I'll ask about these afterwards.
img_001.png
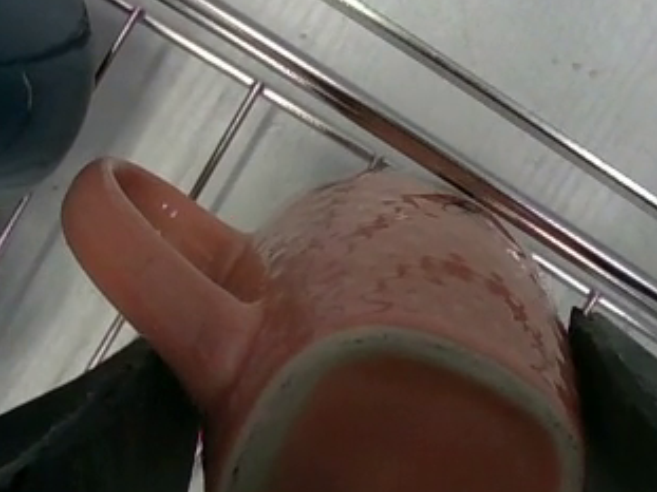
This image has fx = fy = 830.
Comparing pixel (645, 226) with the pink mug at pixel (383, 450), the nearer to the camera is the pink mug at pixel (383, 450).
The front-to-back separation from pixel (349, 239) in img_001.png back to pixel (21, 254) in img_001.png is four inches.
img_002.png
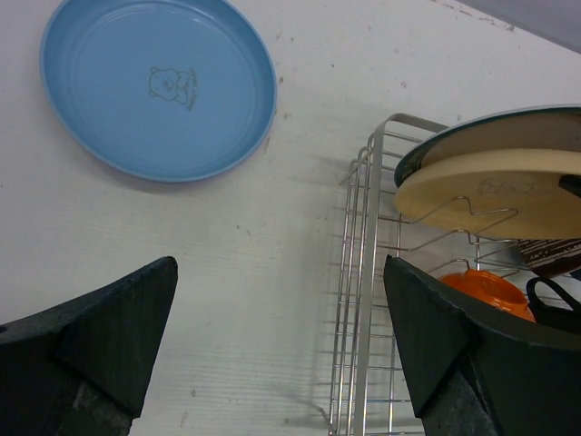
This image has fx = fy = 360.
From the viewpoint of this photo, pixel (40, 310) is eleven inches away.
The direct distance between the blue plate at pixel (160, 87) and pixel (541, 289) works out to twenty inches.
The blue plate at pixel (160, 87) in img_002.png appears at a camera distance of thirteen inches.
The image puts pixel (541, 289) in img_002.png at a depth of eighteen inches.
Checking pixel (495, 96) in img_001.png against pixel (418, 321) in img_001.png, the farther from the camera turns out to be pixel (495, 96) in img_001.png.
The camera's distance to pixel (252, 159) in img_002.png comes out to fourteen inches.
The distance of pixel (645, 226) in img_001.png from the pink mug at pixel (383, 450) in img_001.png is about five inches.
